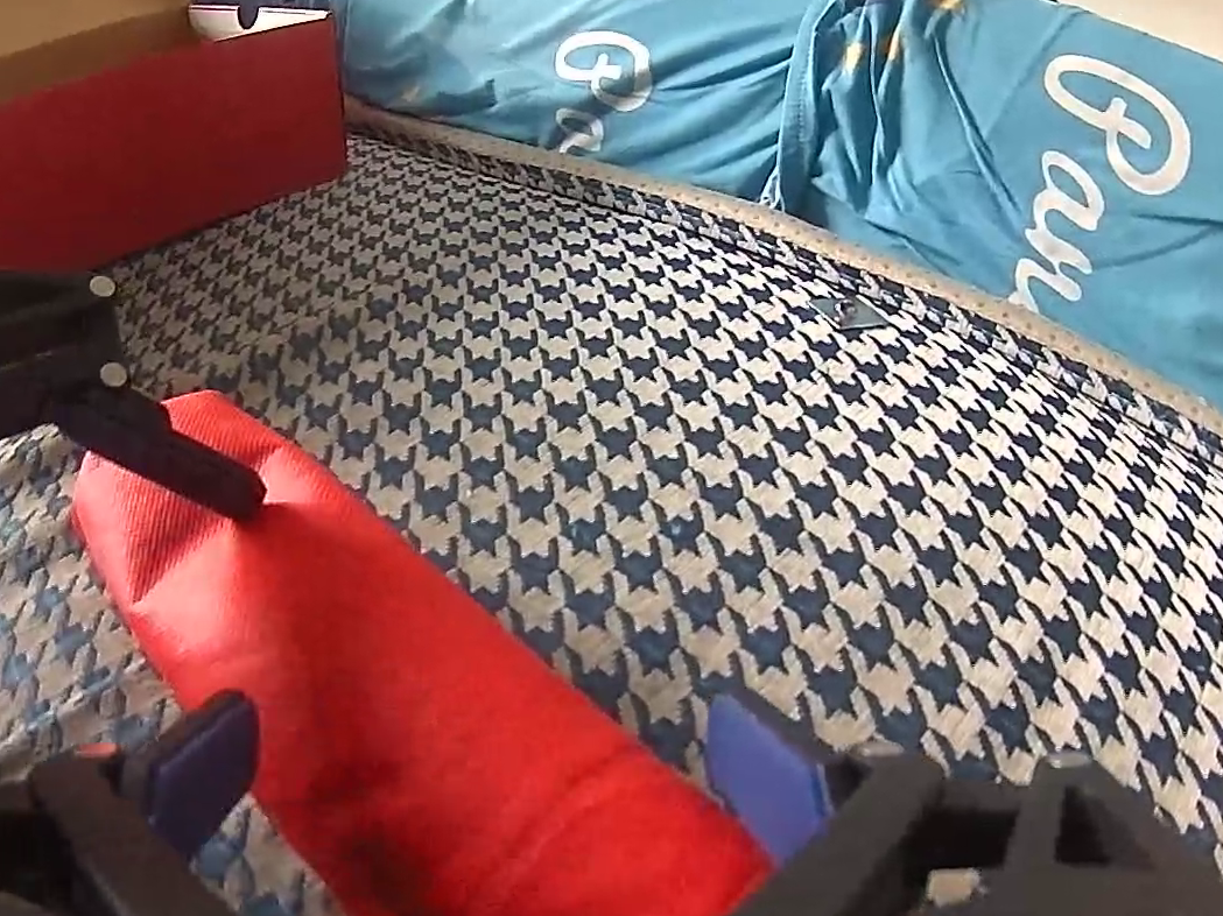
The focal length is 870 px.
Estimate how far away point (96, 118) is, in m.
0.43
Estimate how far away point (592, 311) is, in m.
0.40
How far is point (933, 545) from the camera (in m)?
0.27
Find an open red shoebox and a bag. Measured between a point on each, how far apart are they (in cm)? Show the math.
Open red shoebox: at (91, 154), depth ≈ 44.6 cm
Bag: at (394, 666), depth ≈ 17.7 cm
Gap in the image plane ≈ 32.3 cm
Depth gap = 44.6 − 17.7 = 26.9 cm
Total distance = √(gap in the image plane² + depth gap²) = √(32.3² + 26.9²) = 42.0 cm
